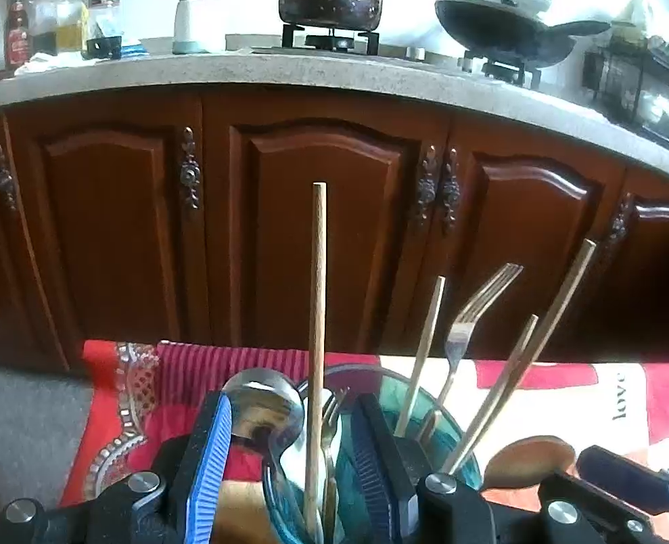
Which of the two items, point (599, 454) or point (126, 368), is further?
point (126, 368)

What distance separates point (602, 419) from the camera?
0.365 m

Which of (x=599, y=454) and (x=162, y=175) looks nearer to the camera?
(x=599, y=454)

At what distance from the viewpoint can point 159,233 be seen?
71.7 centimetres

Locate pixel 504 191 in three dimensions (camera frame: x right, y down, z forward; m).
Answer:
(0.307, -0.148, 0.701)

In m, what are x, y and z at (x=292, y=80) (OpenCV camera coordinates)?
(-0.056, -0.290, 0.580)

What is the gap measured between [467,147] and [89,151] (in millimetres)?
651

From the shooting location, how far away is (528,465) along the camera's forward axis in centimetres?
16.6

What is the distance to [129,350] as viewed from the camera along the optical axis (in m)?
0.345

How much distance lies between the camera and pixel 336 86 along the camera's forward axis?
1.929 feet

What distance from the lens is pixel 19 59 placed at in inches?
28.23

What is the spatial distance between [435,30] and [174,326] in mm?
1048

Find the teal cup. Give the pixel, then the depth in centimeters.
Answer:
(348, 539), 20.0 centimeters

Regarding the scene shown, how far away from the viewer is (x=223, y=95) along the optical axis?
599 mm

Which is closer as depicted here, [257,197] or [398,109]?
[398,109]

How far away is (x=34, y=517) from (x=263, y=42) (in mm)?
1154

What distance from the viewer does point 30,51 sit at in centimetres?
72.4

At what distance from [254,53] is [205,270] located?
40.8 cm
